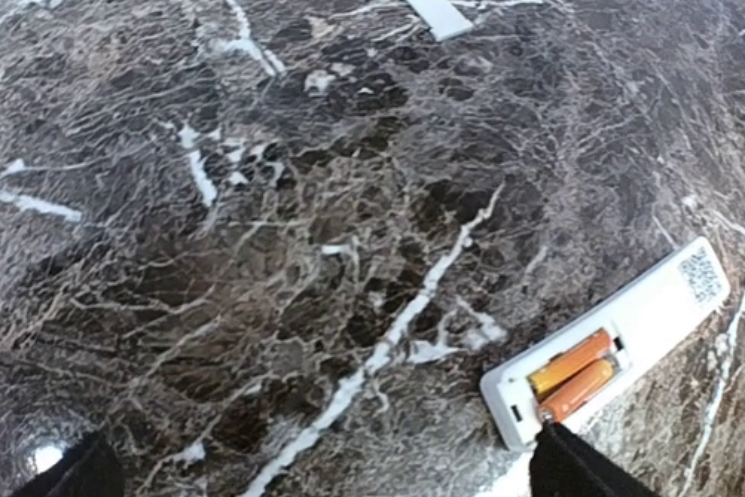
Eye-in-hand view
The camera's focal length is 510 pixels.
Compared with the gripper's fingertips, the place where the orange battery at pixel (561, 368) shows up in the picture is higher.
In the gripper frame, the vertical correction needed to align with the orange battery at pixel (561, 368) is 4.4cm down.
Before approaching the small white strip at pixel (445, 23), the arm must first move 6.8cm to the right and 6.4cm up.
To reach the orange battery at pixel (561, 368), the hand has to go right.
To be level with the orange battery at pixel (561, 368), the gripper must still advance 6.8cm.
